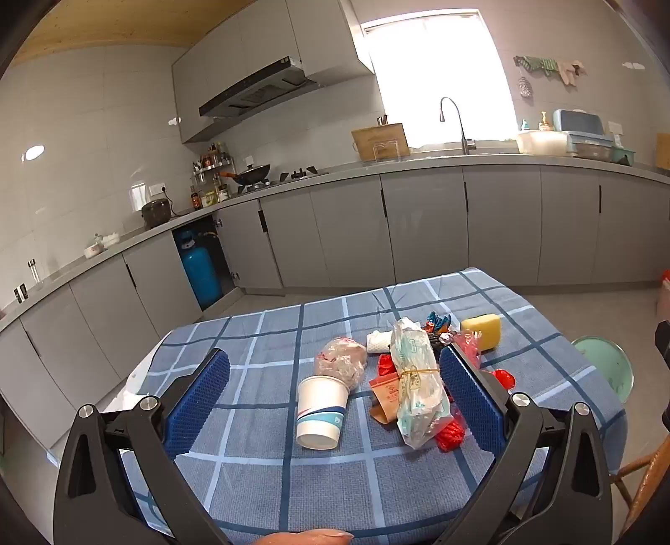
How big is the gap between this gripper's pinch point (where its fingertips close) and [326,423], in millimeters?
200

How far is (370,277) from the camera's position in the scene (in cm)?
152.6

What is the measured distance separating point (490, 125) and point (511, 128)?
15.8cm

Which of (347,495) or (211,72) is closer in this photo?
(347,495)

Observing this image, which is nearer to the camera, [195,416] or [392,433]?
[195,416]

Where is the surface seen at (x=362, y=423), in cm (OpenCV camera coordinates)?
(4.1, 19.8, 30.4)

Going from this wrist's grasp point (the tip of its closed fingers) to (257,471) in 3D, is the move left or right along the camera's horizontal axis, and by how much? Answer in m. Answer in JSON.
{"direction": "left", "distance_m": 0.096}

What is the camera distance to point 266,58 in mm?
1314

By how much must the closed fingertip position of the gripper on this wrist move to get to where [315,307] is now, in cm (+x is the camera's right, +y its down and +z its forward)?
(-3.8, 4.5, 49.4)

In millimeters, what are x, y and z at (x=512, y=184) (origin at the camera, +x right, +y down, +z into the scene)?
(876, -437, 971)

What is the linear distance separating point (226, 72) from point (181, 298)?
1.778m

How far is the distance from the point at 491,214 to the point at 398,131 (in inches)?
32.10

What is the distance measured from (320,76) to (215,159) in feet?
4.177

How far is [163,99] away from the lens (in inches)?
64.47

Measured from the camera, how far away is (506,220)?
105.9 centimetres

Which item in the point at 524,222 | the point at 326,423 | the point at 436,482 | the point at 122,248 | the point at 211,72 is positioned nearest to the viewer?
the point at 436,482

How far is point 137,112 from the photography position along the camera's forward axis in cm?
143.1

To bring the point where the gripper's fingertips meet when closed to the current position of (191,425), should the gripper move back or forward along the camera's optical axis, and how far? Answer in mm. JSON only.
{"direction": "back", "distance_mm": 58}

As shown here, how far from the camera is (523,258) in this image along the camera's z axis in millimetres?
1091

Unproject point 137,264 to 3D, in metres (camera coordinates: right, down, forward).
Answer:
(-1.160, -0.062, 1.222)

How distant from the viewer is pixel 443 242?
4.120ft

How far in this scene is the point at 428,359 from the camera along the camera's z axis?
0.288 m

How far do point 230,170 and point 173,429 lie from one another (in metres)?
2.588

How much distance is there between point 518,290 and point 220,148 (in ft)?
8.712

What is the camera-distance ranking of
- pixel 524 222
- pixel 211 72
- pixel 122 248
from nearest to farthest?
pixel 524 222, pixel 122 248, pixel 211 72

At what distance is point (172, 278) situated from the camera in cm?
146.5

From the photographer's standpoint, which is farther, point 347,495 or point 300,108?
point 300,108
